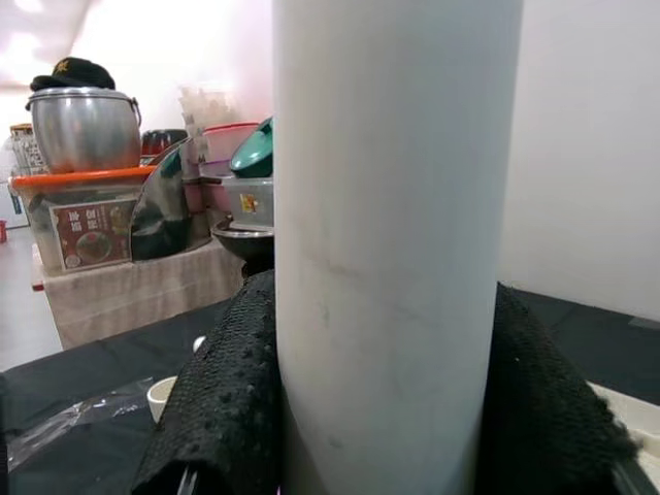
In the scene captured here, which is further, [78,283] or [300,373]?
[78,283]

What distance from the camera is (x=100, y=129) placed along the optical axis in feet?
3.796

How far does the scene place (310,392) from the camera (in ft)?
0.199

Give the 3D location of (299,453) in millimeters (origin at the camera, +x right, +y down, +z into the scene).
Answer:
(-6, 33, 66)

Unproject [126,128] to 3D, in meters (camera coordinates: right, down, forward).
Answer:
(-0.607, -0.345, 1.211)

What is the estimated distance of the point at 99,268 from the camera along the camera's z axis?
1.178 m

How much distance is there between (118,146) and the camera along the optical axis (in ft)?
3.930

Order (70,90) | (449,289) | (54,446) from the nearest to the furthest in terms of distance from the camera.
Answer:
1. (449,289)
2. (54,446)
3. (70,90)

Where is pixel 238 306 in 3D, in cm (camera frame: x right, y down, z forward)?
(-1.7, 1.1, 7.5)

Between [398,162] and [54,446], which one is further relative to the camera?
[54,446]

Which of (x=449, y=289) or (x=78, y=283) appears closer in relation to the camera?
(x=449, y=289)

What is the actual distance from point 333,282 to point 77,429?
23.68 inches

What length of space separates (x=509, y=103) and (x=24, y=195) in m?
1.311

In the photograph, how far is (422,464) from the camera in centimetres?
6.2

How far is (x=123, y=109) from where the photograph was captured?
1.202m

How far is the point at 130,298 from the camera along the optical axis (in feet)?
3.941

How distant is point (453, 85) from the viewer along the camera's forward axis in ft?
0.203

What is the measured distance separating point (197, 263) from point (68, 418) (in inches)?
30.87

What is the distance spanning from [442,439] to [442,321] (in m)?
0.019

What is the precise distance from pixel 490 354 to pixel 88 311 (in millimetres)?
1295

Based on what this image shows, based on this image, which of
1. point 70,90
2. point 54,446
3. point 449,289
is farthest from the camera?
point 70,90

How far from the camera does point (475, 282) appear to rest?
60 mm
